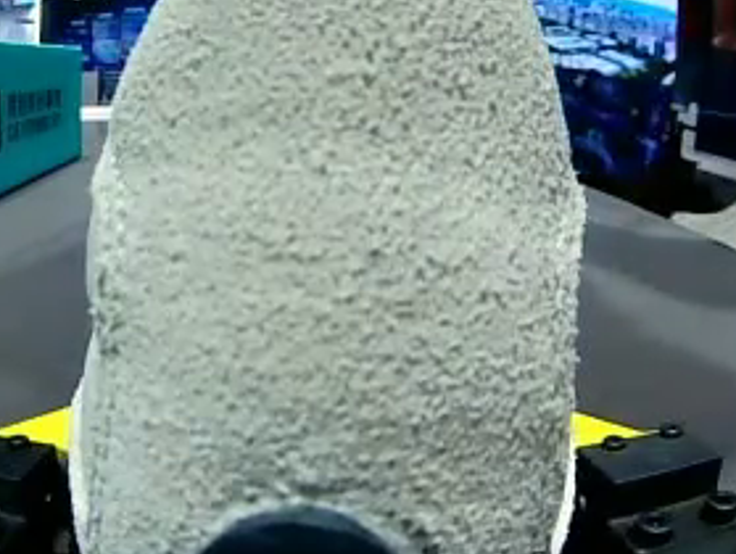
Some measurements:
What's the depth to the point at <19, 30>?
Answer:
4234 mm
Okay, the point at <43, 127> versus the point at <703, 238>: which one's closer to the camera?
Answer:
the point at <703, 238>
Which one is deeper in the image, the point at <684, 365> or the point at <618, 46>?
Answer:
the point at <618, 46>
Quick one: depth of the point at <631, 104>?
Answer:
2877 mm
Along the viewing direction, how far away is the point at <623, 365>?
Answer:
217 mm
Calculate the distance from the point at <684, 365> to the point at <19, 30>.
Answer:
5820 mm
